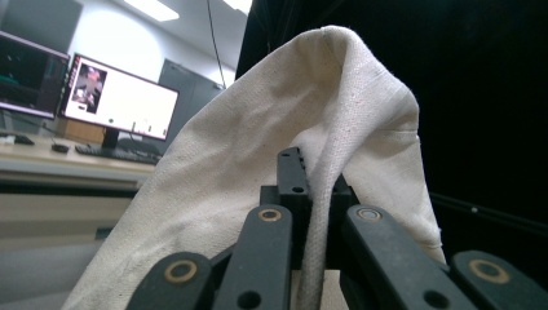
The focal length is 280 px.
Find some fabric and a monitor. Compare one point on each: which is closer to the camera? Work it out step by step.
Fabric: at (318, 100), depth ≈ 15.9 cm
Monitor: at (32, 65), depth ≈ 138.4 cm
Depths: 15.9 < 138.4
Answer: fabric
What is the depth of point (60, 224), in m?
1.283
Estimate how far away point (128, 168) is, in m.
1.462
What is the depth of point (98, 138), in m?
1.853
